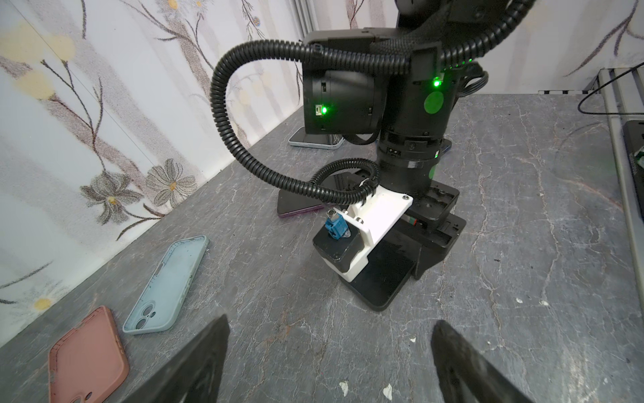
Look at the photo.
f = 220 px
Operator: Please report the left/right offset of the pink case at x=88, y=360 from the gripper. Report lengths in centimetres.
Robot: left by 32.2
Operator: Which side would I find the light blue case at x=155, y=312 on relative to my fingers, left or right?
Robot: left
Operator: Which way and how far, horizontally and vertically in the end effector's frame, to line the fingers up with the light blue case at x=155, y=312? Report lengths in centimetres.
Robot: left by 25.3, down by 20.0
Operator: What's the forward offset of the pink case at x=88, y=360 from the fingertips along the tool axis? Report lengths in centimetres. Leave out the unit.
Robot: 12.1
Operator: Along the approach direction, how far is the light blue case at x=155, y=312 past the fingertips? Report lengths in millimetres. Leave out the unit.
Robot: 166
